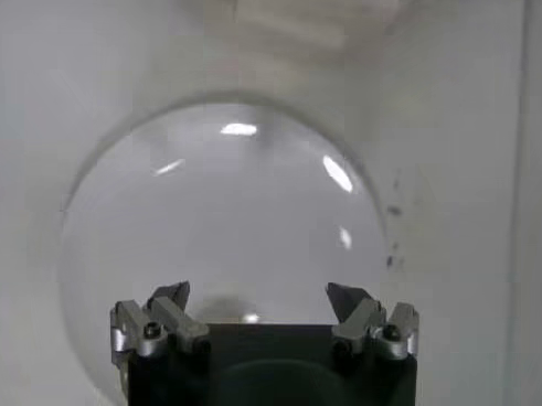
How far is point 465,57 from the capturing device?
0.434m

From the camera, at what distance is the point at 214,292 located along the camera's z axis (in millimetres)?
363

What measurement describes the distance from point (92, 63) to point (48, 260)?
0.656 ft

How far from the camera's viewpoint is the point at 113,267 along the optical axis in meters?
0.340

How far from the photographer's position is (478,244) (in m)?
0.430

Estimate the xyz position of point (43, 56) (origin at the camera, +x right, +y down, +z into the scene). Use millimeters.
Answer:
(-224, -144, 337)

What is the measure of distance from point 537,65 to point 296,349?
1.532ft

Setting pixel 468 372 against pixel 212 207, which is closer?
pixel 212 207

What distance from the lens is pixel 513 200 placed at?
442mm

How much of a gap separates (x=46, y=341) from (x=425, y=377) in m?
0.400

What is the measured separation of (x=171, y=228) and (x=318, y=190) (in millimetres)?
156

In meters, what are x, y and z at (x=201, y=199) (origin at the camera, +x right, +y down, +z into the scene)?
(-0.071, -0.004, 0.362)

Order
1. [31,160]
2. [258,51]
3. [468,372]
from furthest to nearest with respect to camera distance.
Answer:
[468,372]
[258,51]
[31,160]

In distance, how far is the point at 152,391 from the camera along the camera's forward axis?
12.3 cm

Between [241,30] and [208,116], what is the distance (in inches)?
4.27

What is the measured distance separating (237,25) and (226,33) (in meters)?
0.015

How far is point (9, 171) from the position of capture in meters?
0.328

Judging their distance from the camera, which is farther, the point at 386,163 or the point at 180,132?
the point at 386,163

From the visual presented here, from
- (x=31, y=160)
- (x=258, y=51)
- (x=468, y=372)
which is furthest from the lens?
(x=468, y=372)

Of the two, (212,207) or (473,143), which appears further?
(473,143)

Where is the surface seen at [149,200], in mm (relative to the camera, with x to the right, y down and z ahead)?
(-120, -3, 349)

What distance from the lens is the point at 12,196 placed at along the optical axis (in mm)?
328

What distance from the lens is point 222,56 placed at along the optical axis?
37.5cm
